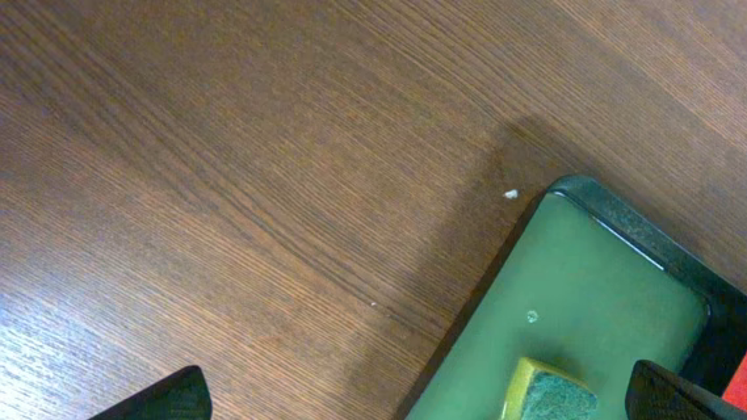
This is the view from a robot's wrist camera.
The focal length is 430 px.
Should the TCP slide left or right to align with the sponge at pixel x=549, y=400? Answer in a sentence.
From the hand's current position, the sponge at pixel x=549, y=400 is to the right.

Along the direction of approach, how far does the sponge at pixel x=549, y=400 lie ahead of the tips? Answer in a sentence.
In the gripper's forward direction, the gap from the tips to the sponge at pixel x=549, y=400 measures 5.5 in.

